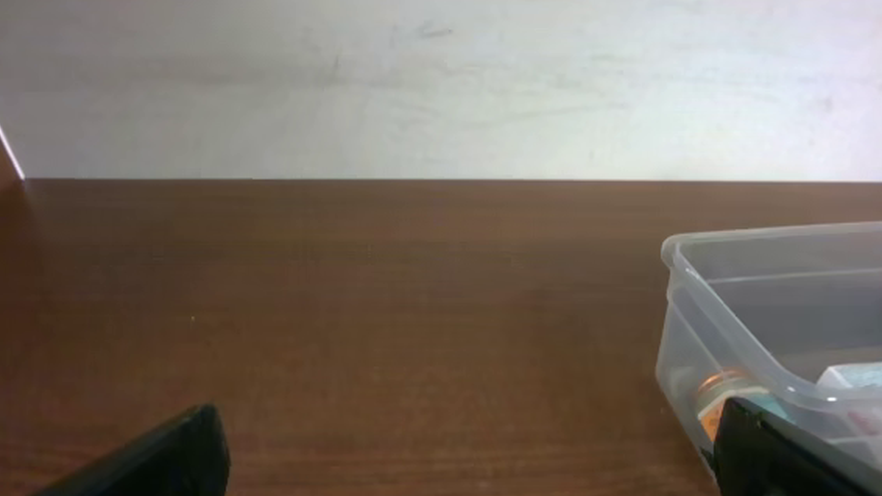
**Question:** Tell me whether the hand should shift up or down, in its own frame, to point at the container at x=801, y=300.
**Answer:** Down.

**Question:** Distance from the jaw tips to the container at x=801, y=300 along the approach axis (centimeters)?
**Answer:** Approx. 21.5 centimeters.

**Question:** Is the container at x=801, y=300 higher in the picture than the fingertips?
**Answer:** Yes.

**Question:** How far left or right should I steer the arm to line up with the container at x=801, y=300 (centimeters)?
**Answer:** Right by 21.7 centimeters.

